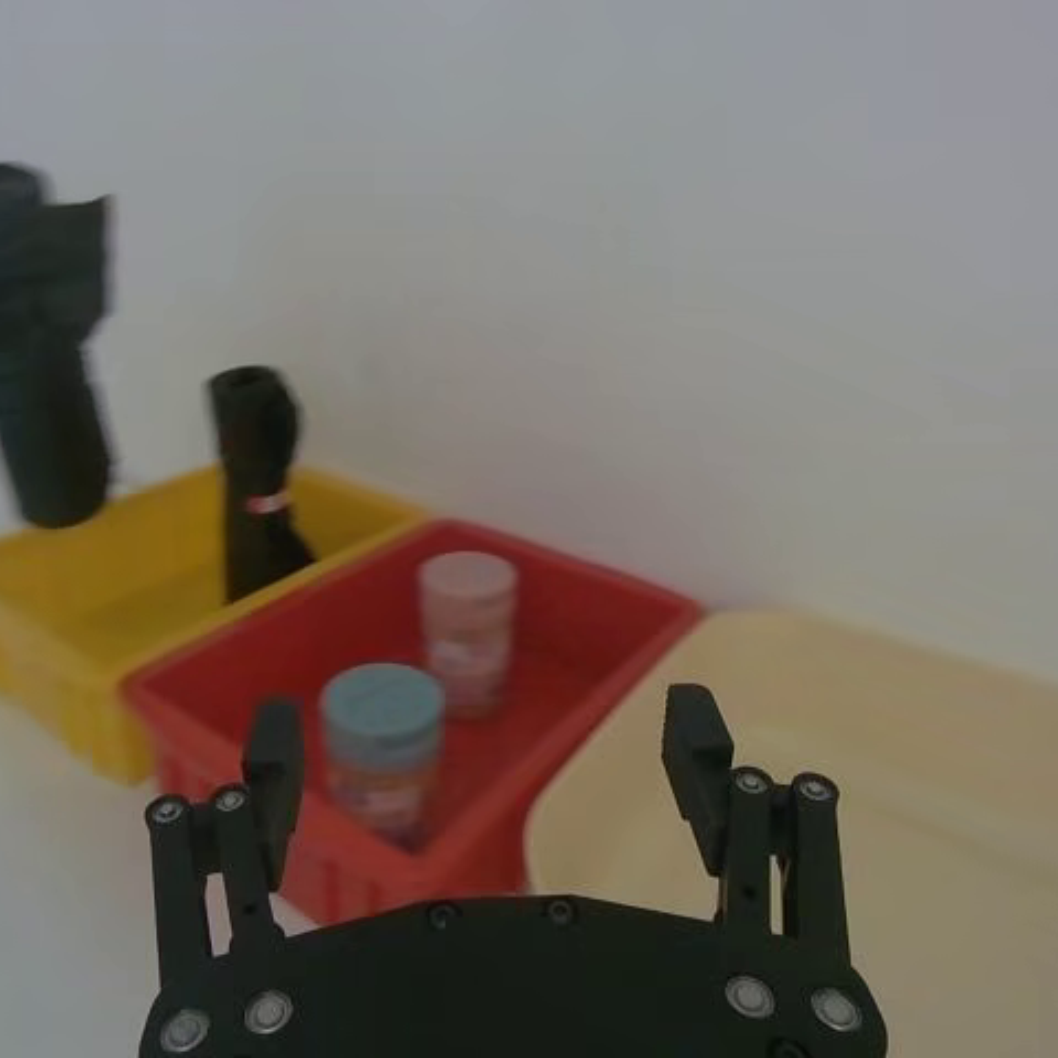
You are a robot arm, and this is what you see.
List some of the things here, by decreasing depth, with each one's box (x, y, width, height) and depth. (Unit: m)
1. red plastic bin: [123, 520, 578, 404], 0.494 m
2. black umbrella: [207, 366, 108, 236], 0.480 m
3. clear jar with lid: [419, 551, 99, 168], 0.432 m
4. clear jar with lid: [322, 663, 123, 186], 0.337 m

